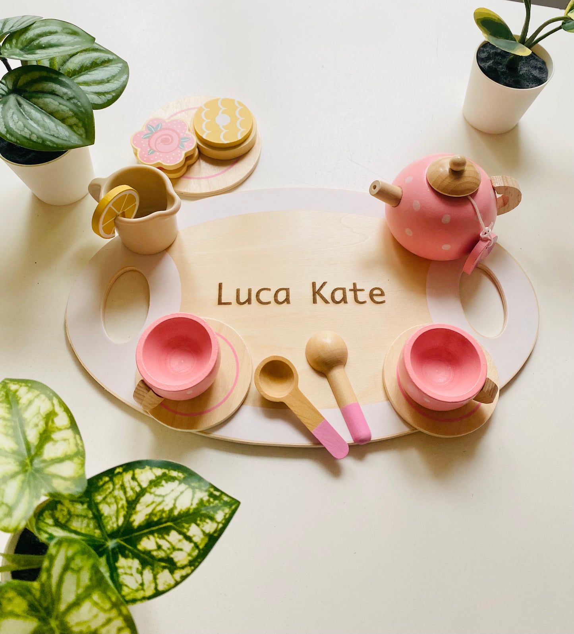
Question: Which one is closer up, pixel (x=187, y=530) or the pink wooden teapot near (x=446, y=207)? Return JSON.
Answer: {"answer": "pixel (x=187, y=530)"}

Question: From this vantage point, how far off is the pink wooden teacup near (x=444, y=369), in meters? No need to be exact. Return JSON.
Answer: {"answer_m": 0.53}

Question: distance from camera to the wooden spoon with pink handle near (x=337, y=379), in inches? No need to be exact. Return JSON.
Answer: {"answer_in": 21}

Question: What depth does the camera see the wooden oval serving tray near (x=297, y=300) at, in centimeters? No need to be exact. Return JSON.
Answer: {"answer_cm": 56}

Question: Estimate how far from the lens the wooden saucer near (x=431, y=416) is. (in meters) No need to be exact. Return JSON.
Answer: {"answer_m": 0.52}

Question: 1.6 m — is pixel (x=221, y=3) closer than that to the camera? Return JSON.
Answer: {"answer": true}

